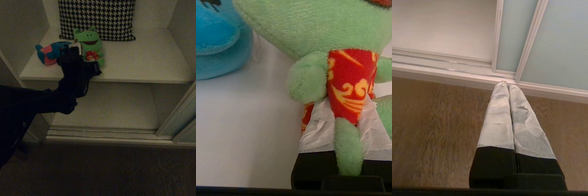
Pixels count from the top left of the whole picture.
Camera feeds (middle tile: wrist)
The estimated distance from the frog at x=340, y=41 to the spot at x=245, y=171 is 11.8 centimetres.
From the camera, the spot at x=204, y=132 is more distant than the frog at x=340, y=41 by 5.1 centimetres.
Of the two, the spot at x=207, y=172 and the spot at x=262, y=69, the farther is the spot at x=262, y=69.
The Euclidean distance from the spot at x=262, y=69 to the spot at x=268, y=136 measures 10.3 centimetres.
In camera coordinates, the spot at x=245, y=171 has a depth of 14.1 centimetres.
The range from the camera to the spot at x=284, y=135 is 16.2 centimetres.
In camera coordinates, the spot at x=227, y=174 has a depth of 13.8 centimetres.
The camera is separated from the spot at x=268, y=136 by 16.1 centimetres.
